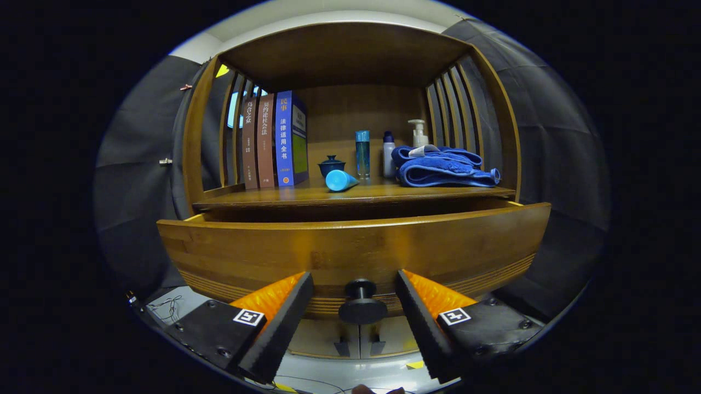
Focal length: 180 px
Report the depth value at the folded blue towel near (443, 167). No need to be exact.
Around 25 centimetres.
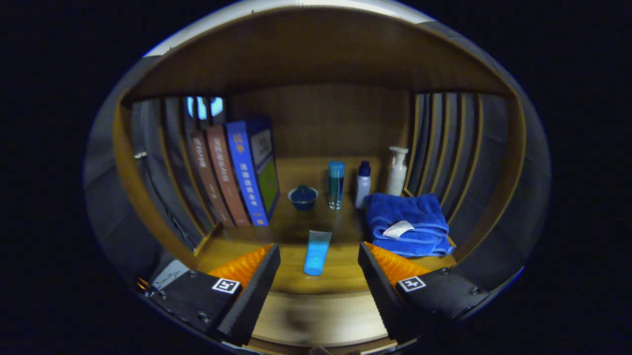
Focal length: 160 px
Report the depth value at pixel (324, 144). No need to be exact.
Around 43 centimetres.
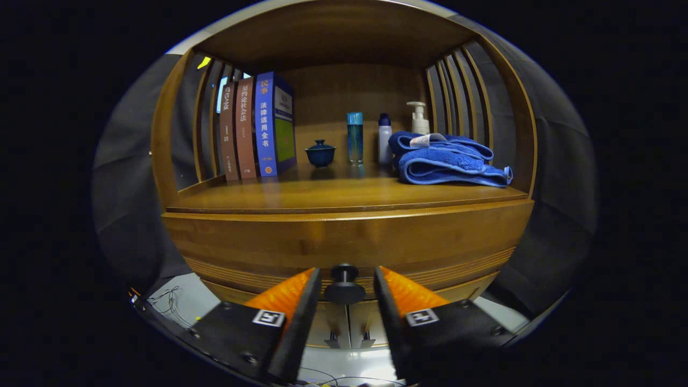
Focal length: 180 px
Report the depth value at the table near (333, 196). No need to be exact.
Around 19 centimetres.
